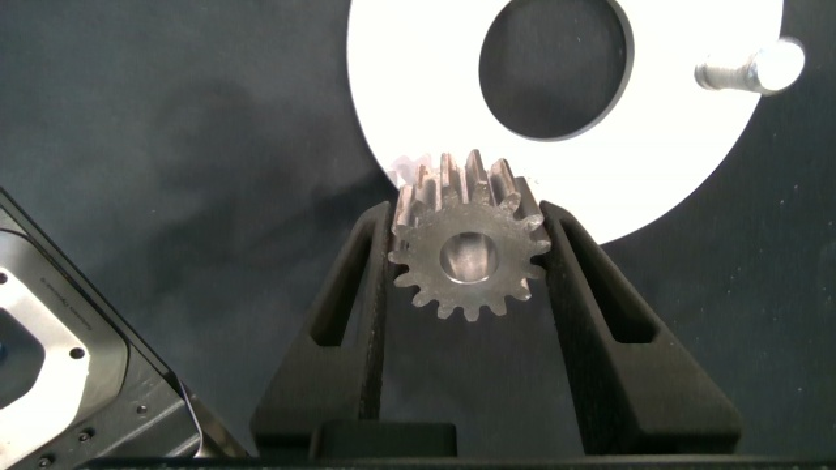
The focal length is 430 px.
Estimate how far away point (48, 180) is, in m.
0.176
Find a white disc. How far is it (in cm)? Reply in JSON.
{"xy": [617, 171], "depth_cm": 14.9}
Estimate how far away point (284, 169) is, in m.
0.167
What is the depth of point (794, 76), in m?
0.113
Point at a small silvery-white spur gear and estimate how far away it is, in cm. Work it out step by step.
Location: (483, 272)
Edge pixels: (392, 227), (550, 243)
Apparent span = √((550 - 392)² + (243 - 227)²) = 159 px
True span ≈ 3.9 cm
Depth = focal length × true span / apparent span = 430 × 3.9 / 159 = 10.5 cm
